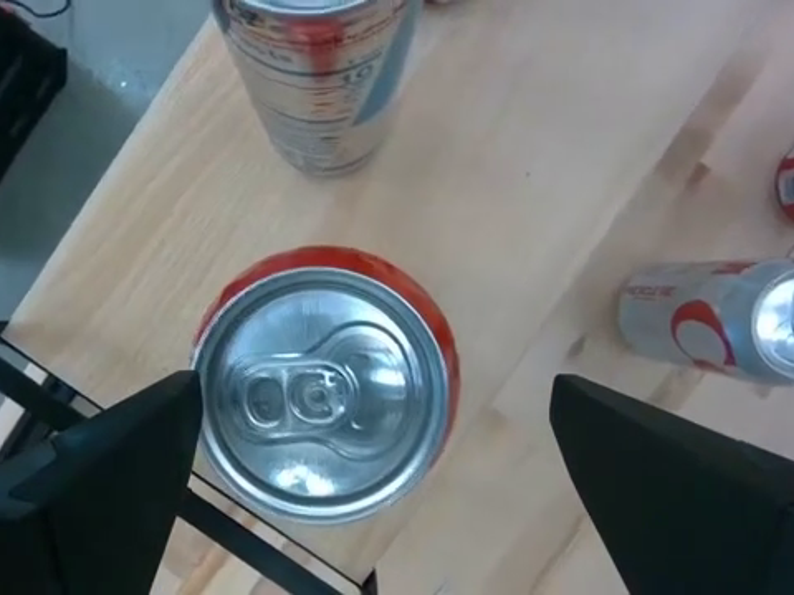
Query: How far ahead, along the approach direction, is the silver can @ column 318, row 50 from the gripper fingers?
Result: 26 millimetres
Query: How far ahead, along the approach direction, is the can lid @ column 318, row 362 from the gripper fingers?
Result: 8 millimetres
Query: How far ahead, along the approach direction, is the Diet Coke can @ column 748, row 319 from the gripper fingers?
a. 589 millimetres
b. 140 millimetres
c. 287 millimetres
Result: b
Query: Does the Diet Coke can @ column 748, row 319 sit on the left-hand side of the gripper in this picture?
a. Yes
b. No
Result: b
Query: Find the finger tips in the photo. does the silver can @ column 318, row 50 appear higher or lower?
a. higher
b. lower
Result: a
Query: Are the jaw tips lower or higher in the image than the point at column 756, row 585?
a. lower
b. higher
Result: b
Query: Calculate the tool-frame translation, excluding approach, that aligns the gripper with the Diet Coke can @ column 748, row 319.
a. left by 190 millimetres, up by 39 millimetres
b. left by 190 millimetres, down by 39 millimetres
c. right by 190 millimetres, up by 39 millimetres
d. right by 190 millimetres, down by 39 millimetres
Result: d
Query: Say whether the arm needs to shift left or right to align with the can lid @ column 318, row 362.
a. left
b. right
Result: a
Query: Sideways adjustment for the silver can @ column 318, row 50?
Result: left by 12 millimetres
